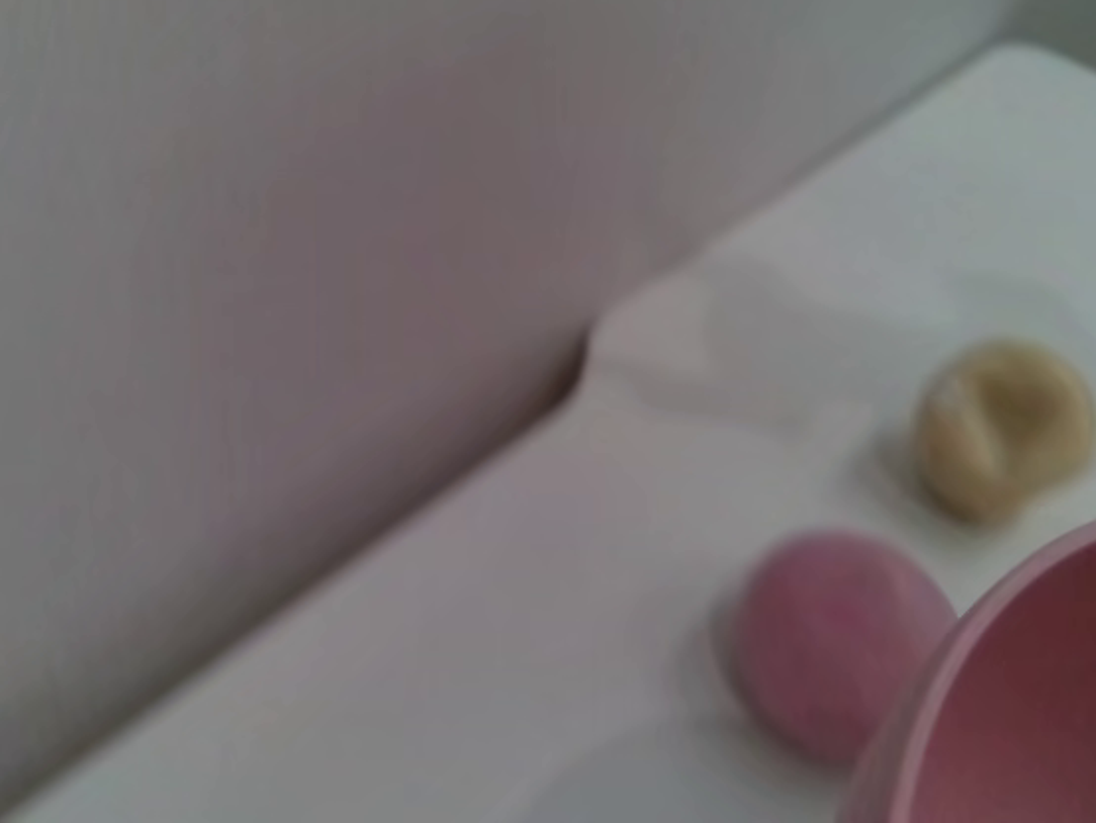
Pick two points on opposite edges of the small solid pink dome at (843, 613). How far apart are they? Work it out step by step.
Real size ≈ 6.1 cm
Edges: (766, 719), (891, 548)
Size in the image = √((891 - 766)² + (719 - 548)²) = 212 px
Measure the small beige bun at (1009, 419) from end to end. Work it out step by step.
Real size ≈ 6.0 cm
Edges: (922, 476), (1078, 376)
Size in the image = √((1078 - 922)² + (476 - 376)²) = 185 px
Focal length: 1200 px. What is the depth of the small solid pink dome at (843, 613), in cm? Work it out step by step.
Depth = focal length × real size / size in the image = 1200 × 6.1 / 212 = 34.5 cm
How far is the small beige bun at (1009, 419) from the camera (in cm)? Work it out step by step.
Depth = focal length × real size / size in the image = 1200 × 6.0 / 185 = 38.9 cm
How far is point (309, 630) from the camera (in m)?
0.367
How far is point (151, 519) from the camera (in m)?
0.335
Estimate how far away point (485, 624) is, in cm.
37.3
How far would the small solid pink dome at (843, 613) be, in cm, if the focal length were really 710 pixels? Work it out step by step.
Depth = focal length × real size / size in the image = 710 × 6.1 / 212 = 20.4 cm
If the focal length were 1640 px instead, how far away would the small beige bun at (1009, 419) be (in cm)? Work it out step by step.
Depth = focal length × real size / size in the image = 1640 × 6.0 / 185 = 53.2 cm
